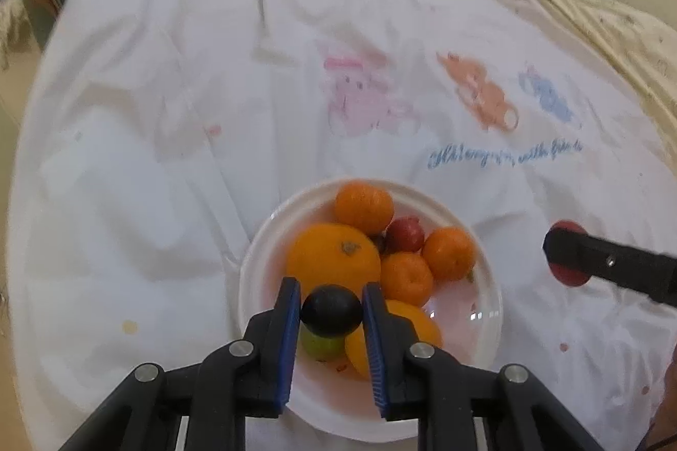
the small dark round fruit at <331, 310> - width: 22 millimetres
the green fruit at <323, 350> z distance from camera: 188 millimetres
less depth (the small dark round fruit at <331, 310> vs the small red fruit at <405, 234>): The small dark round fruit
